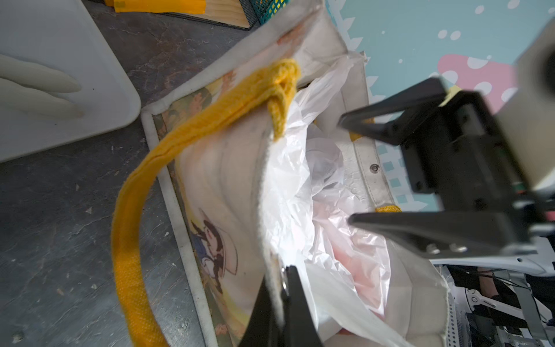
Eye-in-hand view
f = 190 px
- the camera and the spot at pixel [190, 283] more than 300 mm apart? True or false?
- false
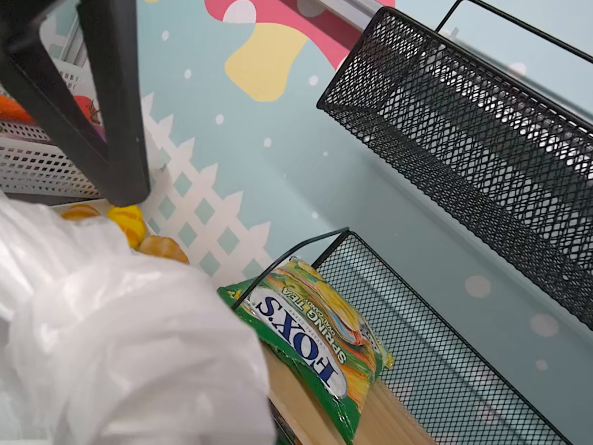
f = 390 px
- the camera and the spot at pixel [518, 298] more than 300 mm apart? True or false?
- true
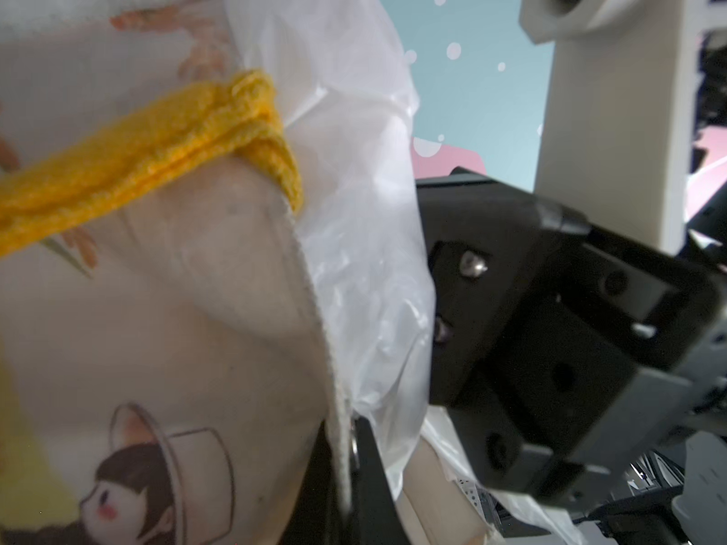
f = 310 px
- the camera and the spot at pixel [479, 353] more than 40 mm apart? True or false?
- true
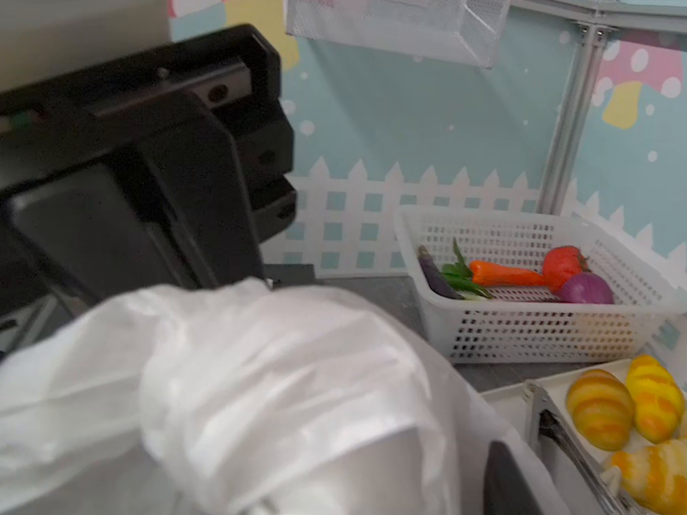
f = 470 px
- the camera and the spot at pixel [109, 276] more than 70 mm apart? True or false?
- true
